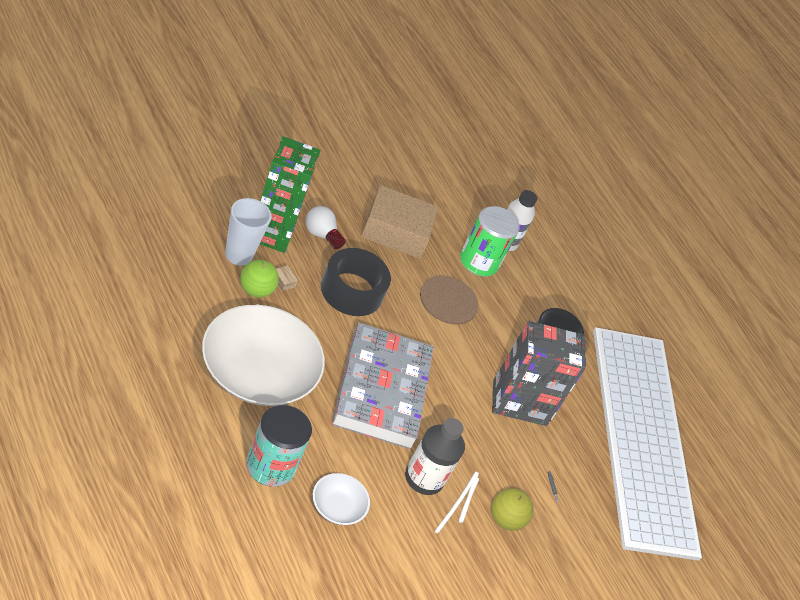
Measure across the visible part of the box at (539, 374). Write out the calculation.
Real size ≈ 11.1 cm
Endpoints: (508, 356), (569, 392)
Size in pixels = √((569 − 508)² + (392 − 356)²) = 71 px
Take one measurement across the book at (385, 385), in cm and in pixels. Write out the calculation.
Real size ≈ 13.1 cm
Endpoints: (343, 375), (424, 395)
Size in pixels = √((424 − 343)² + (395 − 375)²) = 83 px
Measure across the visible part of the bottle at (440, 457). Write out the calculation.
Real size ≈ 6.1 cm
Endpoints: (418, 445), (455, 465)
Size in pixels = √((455 − 418)² + (465 − 445)²) = 42 px
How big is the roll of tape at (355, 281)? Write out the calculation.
Real size ≈ 10.5 cm
Endpoints: (326, 269), (385, 294)
Size in pixels = √((385 − 326)² + (294 − 269)²) = 64 px
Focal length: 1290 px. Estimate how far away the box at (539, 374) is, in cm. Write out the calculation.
Distance = focal length × real size / size in pixels = 1290 × 11.1 / 71 = 201.7 cm
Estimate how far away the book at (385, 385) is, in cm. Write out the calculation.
Distance = focal length × real size / size in pixels = 1290 × 13.1 / 83 = 203.6 cm
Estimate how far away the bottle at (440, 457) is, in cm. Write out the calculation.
Distance = focal length × real size / size in pixels = 1290 × 6.1 / 42 = 187.4 cm
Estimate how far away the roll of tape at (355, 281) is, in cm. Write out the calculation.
Distance = focal length × real size / size in pixels = 1290 × 10.5 / 64 = 211.6 cm
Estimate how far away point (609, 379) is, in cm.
218.4
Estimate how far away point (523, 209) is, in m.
2.27
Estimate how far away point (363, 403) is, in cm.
198.3
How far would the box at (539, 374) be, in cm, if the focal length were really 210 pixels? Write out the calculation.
Distance = focal length × real size / size in pixels = 210 × 11.1 / 71 = 32.8 cm
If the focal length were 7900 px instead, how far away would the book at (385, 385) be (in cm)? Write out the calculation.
Distance = focal length × real size / size in pixels = 7900 × 13.1 / 83 = 1246.9 cm
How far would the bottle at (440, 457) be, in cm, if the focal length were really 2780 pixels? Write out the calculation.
Distance = focal length × real size / size in pixels = 2780 × 6.1 / 42 = 403.8 cm
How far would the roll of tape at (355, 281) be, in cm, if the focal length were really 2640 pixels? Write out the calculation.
Distance = focal length × real size / size in pixels = 2640 × 10.5 / 64 = 433.1 cm
